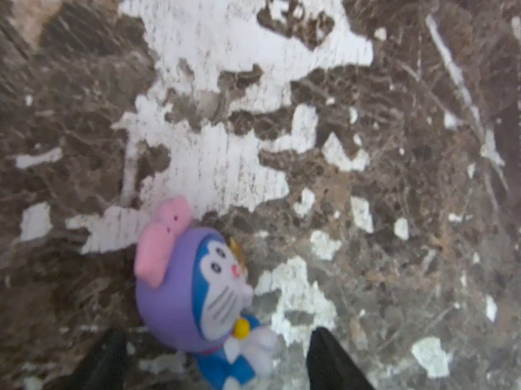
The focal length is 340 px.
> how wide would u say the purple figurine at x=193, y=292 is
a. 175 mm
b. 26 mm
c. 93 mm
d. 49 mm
b.
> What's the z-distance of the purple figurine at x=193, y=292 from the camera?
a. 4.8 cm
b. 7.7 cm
b.
